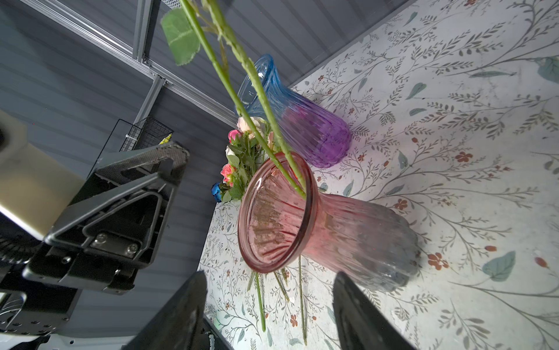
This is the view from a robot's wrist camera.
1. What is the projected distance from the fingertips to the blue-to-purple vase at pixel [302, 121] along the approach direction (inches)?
10.5 inches.
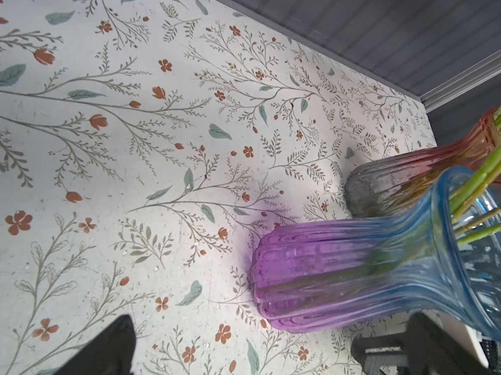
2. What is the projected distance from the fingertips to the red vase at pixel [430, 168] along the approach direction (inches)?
10.2 inches.
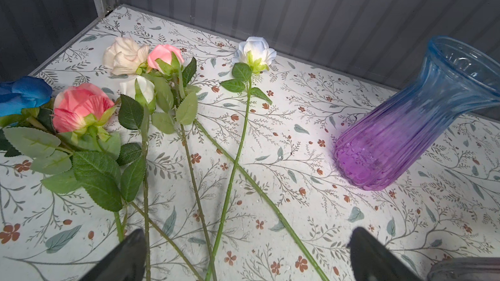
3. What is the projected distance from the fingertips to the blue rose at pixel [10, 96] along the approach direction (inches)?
7.3 inches.
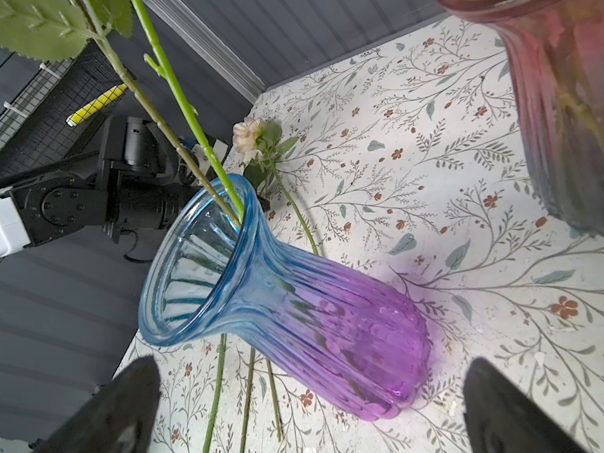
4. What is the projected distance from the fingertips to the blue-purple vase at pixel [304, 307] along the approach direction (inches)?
3.9 inches.
